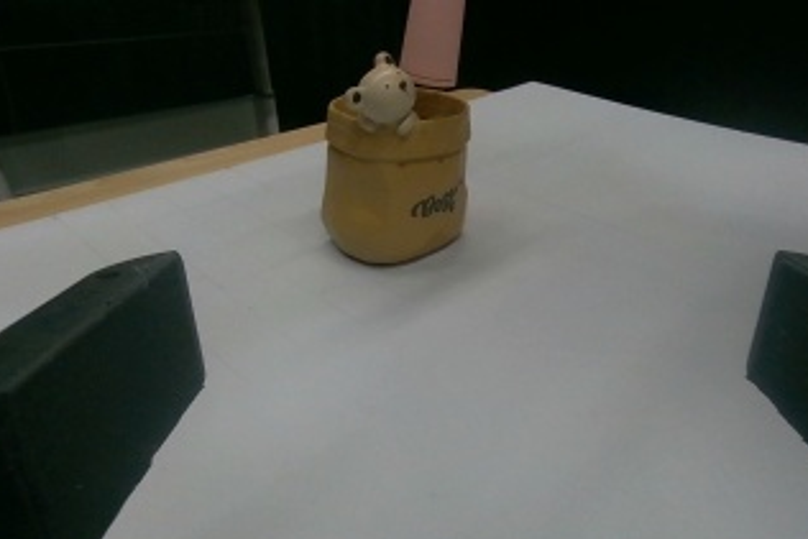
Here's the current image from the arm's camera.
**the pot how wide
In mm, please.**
74

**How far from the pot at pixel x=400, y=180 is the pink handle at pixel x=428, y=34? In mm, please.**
80

